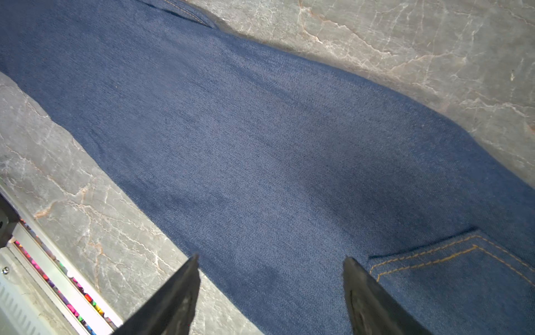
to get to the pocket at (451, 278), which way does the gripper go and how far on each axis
It's 0.157 m right, 0.066 m down and 0.037 m forward.
